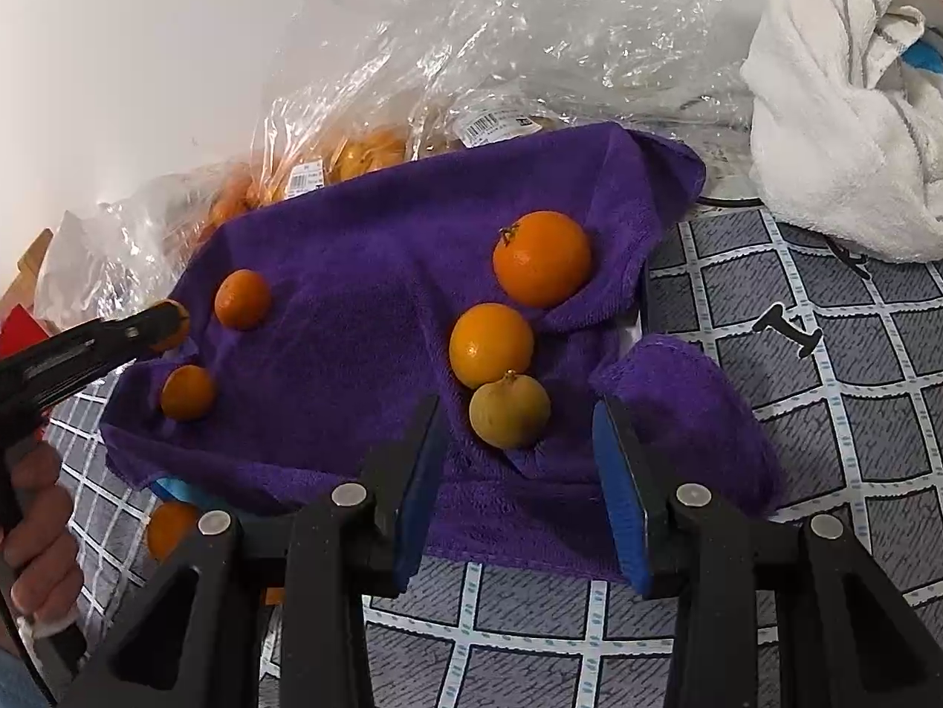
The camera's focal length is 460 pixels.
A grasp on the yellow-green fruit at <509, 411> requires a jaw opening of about 2.7 centimeters.
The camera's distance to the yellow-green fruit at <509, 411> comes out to 15.1 centimeters.
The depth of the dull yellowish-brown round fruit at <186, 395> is 20.8 centimeters.
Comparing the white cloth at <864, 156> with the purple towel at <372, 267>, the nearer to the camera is the white cloth.
